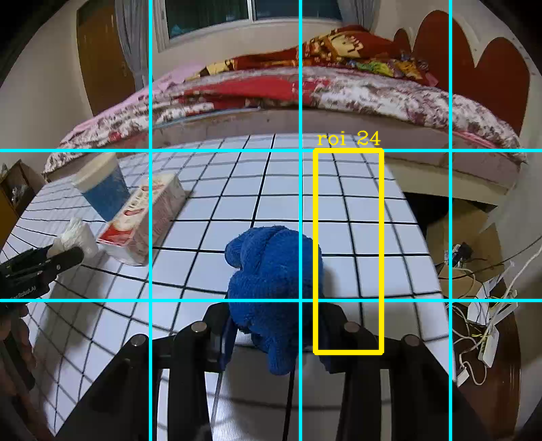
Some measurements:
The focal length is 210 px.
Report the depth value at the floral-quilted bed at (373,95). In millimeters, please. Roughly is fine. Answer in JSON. {"estimate_mm": 324}
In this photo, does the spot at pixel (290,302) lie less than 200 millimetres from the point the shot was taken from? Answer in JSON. {"estimate": true}
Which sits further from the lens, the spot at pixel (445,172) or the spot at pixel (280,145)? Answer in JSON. {"estimate": "spot at pixel (445,172)"}
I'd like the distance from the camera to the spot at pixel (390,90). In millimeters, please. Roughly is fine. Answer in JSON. {"estimate_mm": 330}
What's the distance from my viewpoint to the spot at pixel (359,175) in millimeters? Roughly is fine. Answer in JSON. {"estimate_mm": 235}
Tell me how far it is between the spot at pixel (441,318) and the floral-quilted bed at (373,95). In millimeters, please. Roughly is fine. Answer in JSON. {"estimate_mm": 419}
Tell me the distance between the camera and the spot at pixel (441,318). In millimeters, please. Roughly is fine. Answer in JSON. {"estimate_mm": 110}
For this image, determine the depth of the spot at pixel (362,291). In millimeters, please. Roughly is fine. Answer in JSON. {"estimate_mm": 139}
